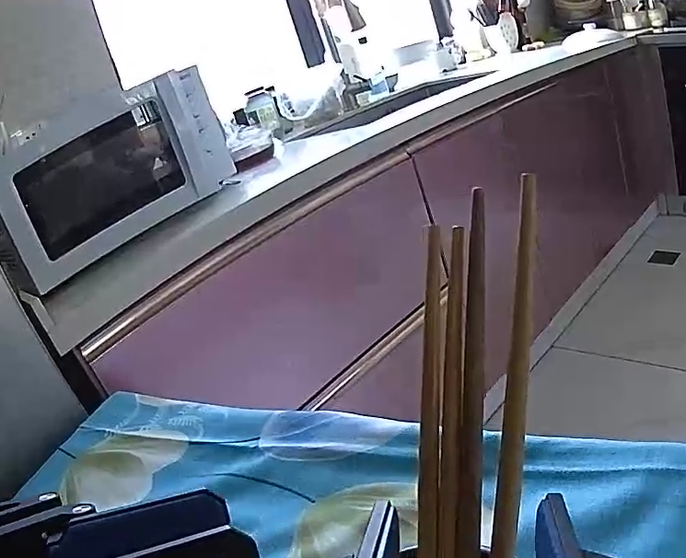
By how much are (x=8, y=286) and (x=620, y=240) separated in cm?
193.7

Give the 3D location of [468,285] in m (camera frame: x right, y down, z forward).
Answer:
(0.040, 0.002, 0.178)

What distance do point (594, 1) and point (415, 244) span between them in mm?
1912

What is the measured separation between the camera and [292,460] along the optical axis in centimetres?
38.8

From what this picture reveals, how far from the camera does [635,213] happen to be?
6.554 ft

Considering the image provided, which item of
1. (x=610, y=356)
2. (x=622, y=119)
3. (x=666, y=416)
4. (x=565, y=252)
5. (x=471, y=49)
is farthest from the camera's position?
(x=471, y=49)

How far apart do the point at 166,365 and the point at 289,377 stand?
0.24 meters

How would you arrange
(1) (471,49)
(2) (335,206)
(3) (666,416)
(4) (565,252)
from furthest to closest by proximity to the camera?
(1) (471,49) > (4) (565,252) > (3) (666,416) > (2) (335,206)

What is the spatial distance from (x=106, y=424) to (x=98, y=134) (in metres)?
0.54

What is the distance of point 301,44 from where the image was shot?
1.77 meters

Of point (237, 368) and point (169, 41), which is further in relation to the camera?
point (169, 41)

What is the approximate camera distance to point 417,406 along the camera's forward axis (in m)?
1.18

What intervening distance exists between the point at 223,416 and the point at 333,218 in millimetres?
585

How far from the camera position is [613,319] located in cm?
161.6

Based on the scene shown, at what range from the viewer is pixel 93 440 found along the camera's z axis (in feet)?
1.80

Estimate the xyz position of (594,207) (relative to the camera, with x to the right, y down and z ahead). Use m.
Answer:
(0.816, -0.259, 1.737)

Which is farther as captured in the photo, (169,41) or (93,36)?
(169,41)

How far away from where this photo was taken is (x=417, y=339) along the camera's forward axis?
1.17m

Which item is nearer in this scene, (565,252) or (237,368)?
(237,368)

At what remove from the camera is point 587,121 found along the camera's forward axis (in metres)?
1.66

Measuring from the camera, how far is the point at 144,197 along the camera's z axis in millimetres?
958

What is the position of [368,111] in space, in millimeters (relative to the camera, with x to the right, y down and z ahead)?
(58, -478, 1571)

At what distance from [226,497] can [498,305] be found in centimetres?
110.0
